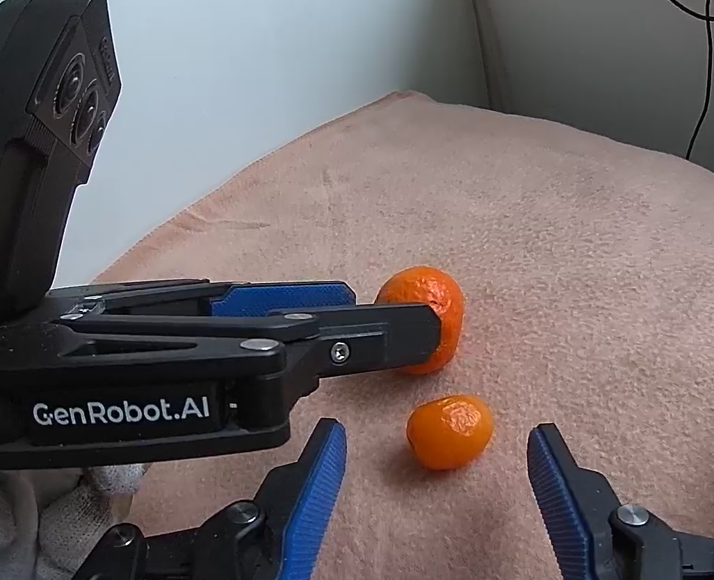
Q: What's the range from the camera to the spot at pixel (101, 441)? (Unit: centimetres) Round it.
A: 6 cm.
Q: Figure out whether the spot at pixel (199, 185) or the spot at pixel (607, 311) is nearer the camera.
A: The spot at pixel (607, 311).
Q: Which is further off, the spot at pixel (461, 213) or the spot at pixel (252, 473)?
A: The spot at pixel (461, 213).
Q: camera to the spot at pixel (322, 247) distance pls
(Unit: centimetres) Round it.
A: 24 cm.
